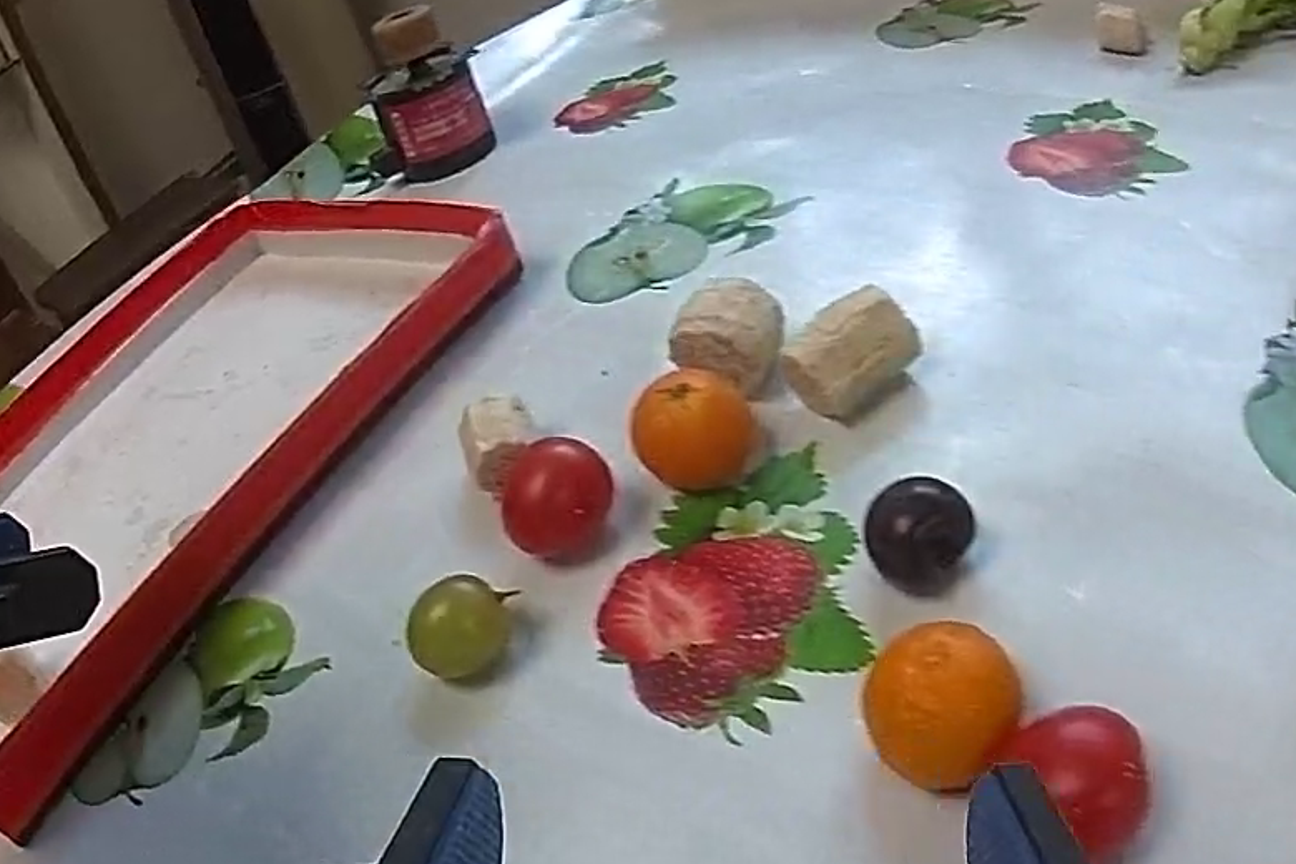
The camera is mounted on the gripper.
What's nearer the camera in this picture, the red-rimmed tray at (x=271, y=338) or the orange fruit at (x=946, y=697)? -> The orange fruit sits closer.
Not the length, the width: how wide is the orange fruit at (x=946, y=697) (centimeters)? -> roughly 3.1 centimeters
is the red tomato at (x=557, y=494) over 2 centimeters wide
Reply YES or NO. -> YES
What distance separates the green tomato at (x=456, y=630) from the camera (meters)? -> Roughly 0.251 meters from the viewpoint.
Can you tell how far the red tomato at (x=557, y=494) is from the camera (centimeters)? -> 27.4 centimeters from the camera.
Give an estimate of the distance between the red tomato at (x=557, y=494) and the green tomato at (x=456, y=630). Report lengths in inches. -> 1.9 inches or so.
